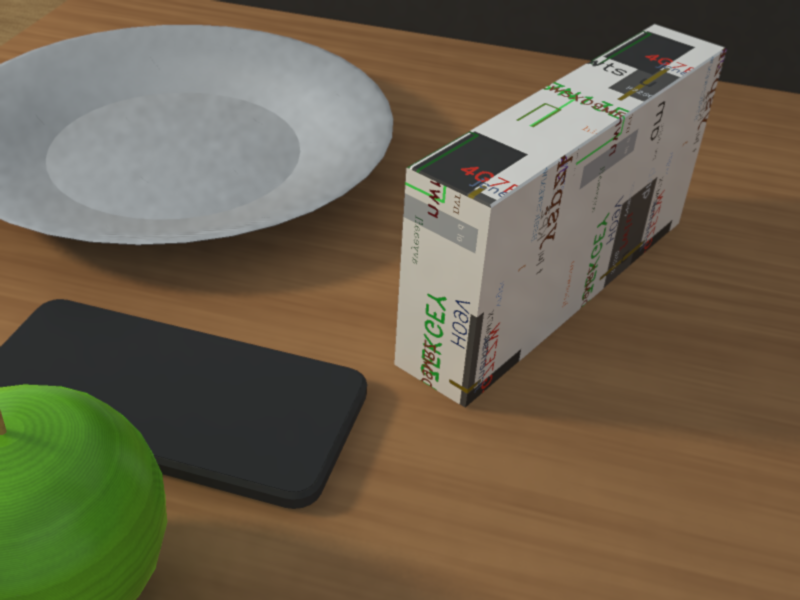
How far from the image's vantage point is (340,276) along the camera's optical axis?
1.446 ft

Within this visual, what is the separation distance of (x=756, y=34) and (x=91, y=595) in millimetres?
614

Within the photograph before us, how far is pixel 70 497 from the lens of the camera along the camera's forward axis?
25.4 centimetres

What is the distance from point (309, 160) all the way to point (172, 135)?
0.259 feet

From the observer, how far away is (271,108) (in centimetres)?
55.2

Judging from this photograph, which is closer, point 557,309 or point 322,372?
point 322,372

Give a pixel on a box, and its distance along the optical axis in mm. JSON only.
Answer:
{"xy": [546, 207], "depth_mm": 354}

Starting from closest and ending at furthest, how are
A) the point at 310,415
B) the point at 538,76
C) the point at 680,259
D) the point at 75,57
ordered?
the point at 310,415 → the point at 680,259 → the point at 75,57 → the point at 538,76

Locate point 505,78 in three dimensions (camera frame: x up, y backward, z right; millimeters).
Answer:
(138, -607, 66)

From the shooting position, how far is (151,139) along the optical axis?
52.0 centimetres

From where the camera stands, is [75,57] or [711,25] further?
[711,25]

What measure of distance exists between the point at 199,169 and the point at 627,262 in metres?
0.219

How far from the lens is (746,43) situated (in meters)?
0.702

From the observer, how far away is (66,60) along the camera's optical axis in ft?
1.819

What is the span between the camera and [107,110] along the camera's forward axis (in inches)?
21.33

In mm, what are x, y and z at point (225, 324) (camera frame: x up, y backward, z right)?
(-10, -411, -74)

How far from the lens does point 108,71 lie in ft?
1.840

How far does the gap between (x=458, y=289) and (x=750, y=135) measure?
29.6 centimetres
